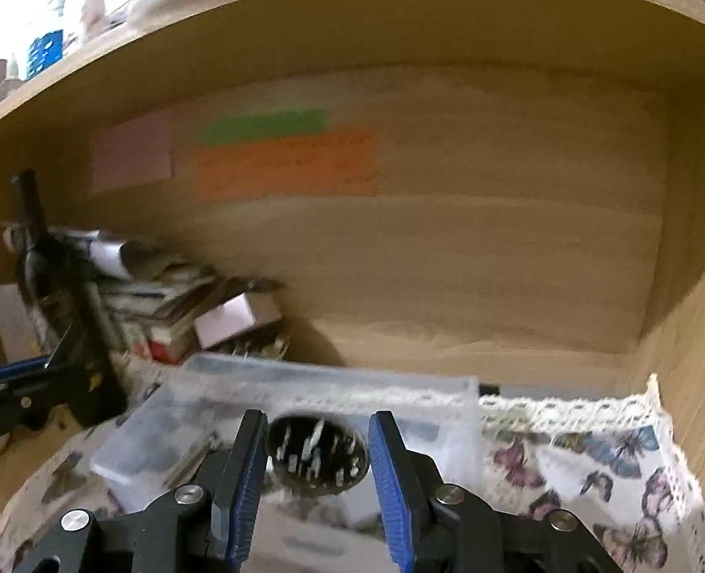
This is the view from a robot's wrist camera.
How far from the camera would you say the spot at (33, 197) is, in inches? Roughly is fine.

Measured from the camera, the spot at (33, 197) is 11 in away.

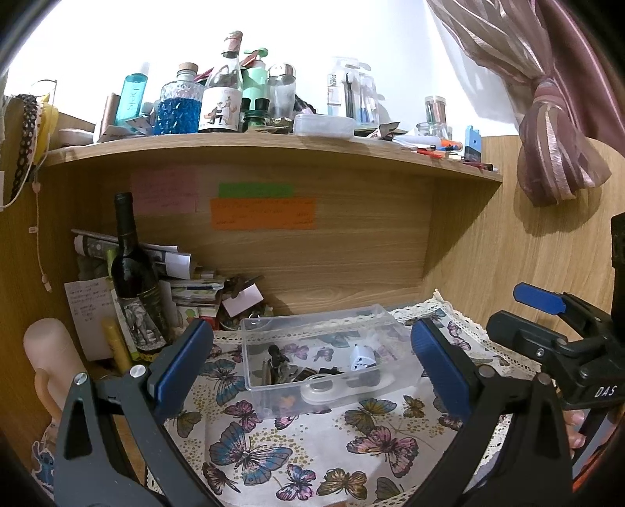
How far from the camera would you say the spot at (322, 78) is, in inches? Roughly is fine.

Measured from the camera, the spot at (322, 78) is 16 in away.

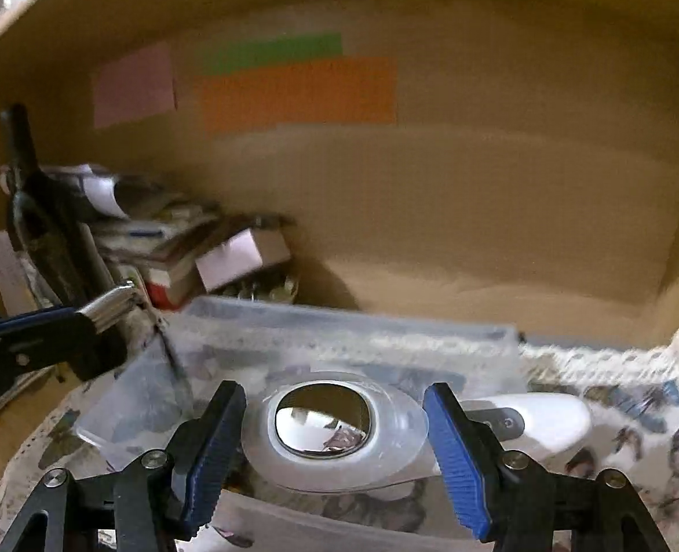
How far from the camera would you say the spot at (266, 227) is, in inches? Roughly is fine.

Measured from the camera, the spot at (266, 227) is 14 in away.

